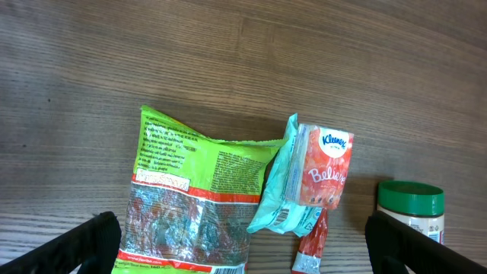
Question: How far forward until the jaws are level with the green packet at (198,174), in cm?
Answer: 12.1 cm

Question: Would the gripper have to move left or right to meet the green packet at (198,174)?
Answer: left

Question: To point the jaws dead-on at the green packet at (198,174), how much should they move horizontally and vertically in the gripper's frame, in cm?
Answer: left: 4.2 cm, down: 6.0 cm

